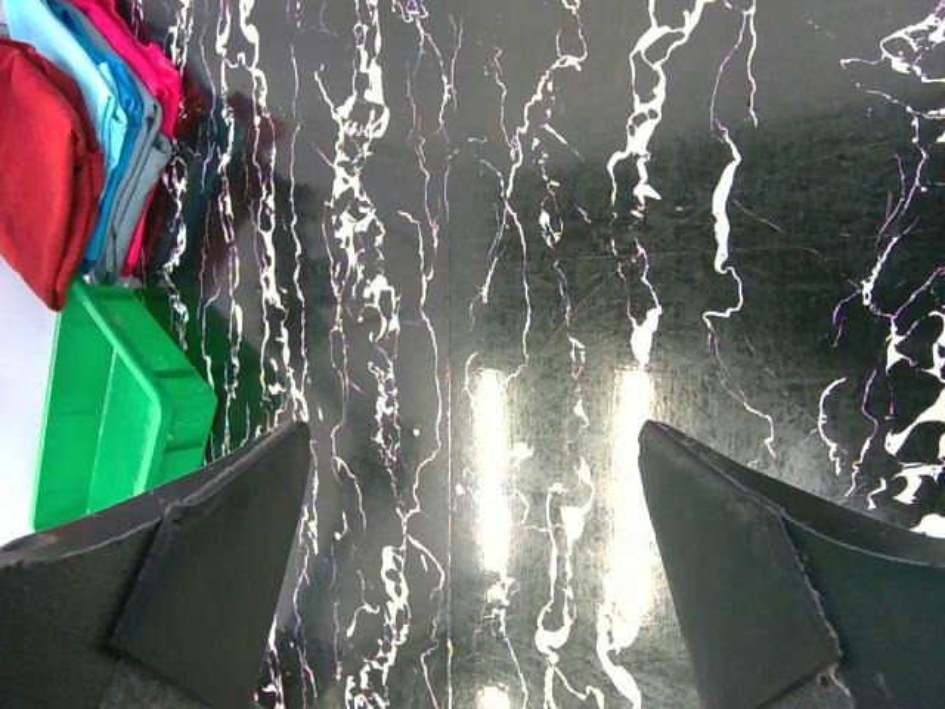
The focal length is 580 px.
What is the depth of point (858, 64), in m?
0.22
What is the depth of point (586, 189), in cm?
29.8
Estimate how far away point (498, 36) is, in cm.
32.4
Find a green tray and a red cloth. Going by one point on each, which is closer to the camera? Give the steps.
Green tray: at (129, 406), depth ≈ 66.8 cm
Red cloth: at (50, 151), depth ≈ 50.8 cm
Comparison: 50.8 < 66.8
Closer: red cloth
